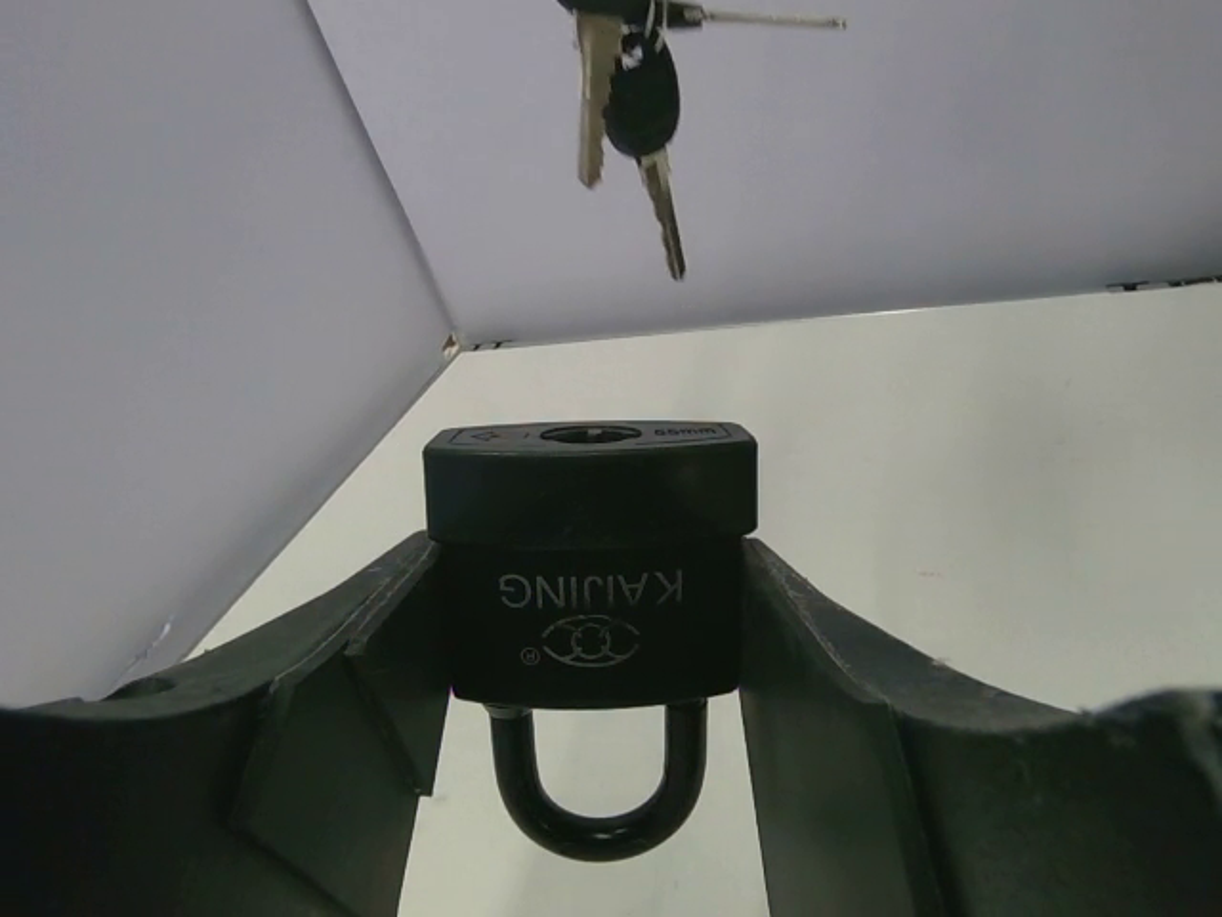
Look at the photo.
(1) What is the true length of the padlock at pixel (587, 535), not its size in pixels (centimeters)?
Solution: 8.4 cm.
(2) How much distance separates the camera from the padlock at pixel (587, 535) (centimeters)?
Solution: Maybe 11.8 cm.
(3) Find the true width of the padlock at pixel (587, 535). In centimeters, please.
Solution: About 4.9 cm across.
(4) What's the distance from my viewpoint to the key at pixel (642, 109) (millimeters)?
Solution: Roughly 176 mm from the viewpoint.
